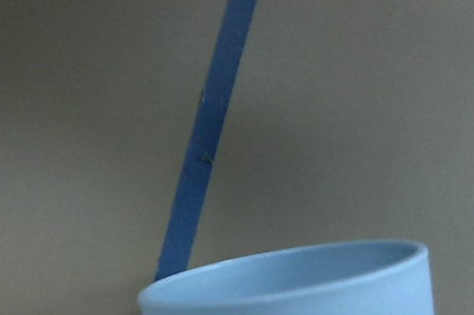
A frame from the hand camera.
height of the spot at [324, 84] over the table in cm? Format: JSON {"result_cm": 0.0}
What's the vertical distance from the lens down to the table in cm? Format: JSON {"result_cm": 19.1}
